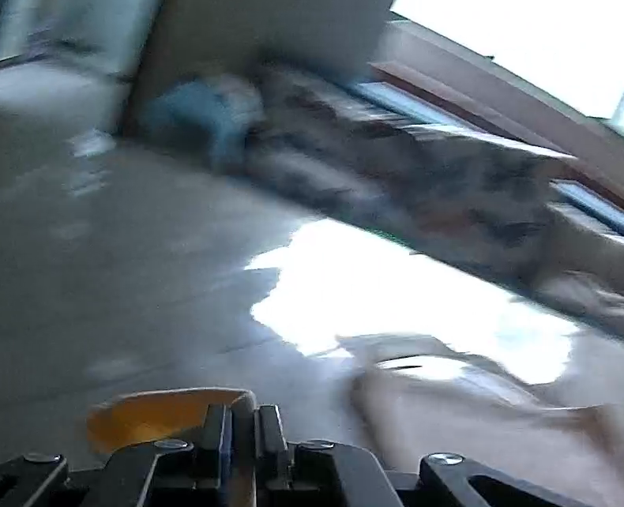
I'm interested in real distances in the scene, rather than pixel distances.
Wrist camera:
distance from the spot at 384,107 to the spot at 190,133 is roughly 0.89m
distance from the spot at 0,78 to the spot at 286,315 is roughly 2.85m
distance from the spot at 591,2 to the spot at 11,186 is roughly 2.96m
Comparing the spot at 190,133 with the spot at 286,315, the object at greater depth is the spot at 190,133.
As for the spot at 591,2 and the spot at 384,107, the farther away is the spot at 591,2.
The depth of the spot at 11,186 is 0.45m.
The z-distance from the camera to the spot at 522,133 is 2.56m.
The spot at 0,78 lies at roughly 2.63m from the camera.
